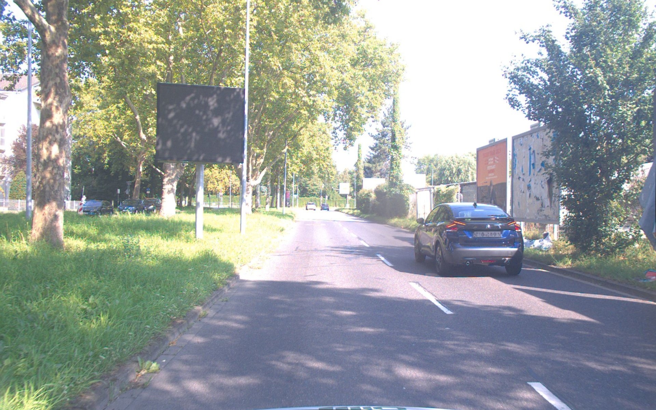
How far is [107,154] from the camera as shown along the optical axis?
2756 inches

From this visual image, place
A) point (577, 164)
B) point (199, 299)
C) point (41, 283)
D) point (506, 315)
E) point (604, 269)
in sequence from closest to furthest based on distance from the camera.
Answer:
point (41, 283), point (506, 315), point (199, 299), point (604, 269), point (577, 164)

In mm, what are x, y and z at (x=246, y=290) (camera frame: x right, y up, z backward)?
(-1489, -1448, -9423)

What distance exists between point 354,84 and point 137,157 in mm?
46034

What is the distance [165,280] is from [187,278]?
30cm

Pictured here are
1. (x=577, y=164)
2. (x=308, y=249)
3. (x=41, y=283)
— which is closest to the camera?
(x=41, y=283)

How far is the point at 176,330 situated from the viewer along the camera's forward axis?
613cm

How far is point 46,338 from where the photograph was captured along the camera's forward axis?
4.64 meters

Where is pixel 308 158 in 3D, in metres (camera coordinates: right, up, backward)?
(-2.89, 4.67, -62.75)

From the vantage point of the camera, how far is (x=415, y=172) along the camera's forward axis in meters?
69.9

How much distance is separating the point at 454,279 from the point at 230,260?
453 cm

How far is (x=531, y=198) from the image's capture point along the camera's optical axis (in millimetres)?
17381

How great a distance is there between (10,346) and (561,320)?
6.04m

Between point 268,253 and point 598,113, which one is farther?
point 268,253

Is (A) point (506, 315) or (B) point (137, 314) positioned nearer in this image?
(B) point (137, 314)

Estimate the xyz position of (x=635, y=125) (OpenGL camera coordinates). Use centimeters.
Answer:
(644, 155, -1178)

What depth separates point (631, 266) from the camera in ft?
35.3

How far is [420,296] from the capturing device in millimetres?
8762

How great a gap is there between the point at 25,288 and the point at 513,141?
634 inches

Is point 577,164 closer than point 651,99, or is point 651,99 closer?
point 651,99

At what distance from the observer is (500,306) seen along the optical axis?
315 inches

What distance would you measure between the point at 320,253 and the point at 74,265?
28.7 feet

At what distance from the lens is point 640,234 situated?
11.6m
